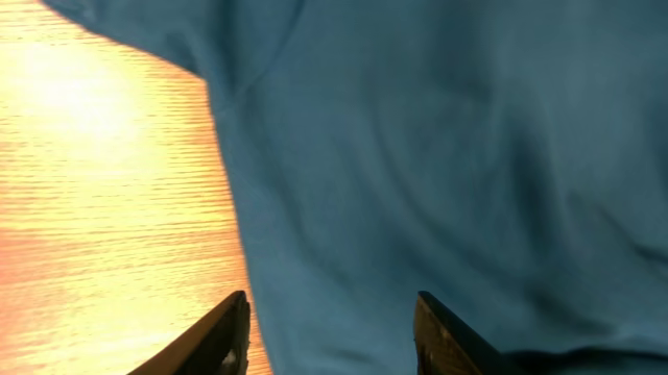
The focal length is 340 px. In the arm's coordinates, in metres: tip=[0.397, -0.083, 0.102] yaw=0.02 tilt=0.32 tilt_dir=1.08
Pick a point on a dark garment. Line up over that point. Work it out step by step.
Dark garment: at (442, 126)
Going straight down, the gripper lands at: (303, 211)
Offset right in the picture ≈ 0.085 m
Offset up in the picture ≈ 0.051 m
Picture right, in the arm's axes = (cos(yaw), sin(yaw)) = (cos(0.02), sin(0.02)) = (1.000, 0.020)
Picture up, in the arm's axes = (-sin(yaw), cos(yaw)) = (-0.020, 1.000)
Move = offset right * picture right + offset up * picture up = 0.085 * (1.000, 0.020) + 0.051 * (-0.020, 1.000) = (0.084, 0.053) m
Target = tip + move = (0.397, -0.083) + (0.084, 0.053) = (0.481, -0.030) m
Length of the move = sqrt(0.084^2 + 0.053^2) = 0.099 m
Lined up already (within 0.02 m)? 0.099 >= 0.02, so no
